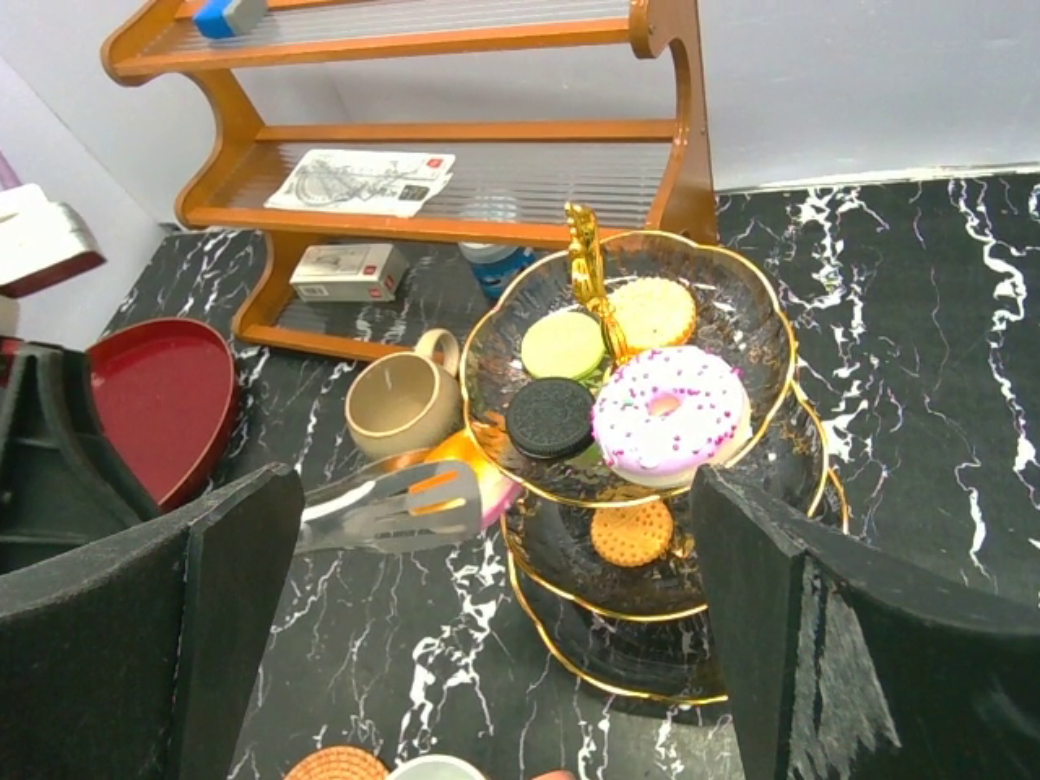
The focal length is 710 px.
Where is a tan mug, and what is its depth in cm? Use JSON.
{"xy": [403, 405], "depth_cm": 61.2}
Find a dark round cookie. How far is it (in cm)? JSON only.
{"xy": [553, 405], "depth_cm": 34.1}
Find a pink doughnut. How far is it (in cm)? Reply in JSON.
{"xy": [671, 407], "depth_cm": 31.2}
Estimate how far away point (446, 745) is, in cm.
49.3
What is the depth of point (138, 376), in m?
0.821
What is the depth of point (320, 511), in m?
0.333
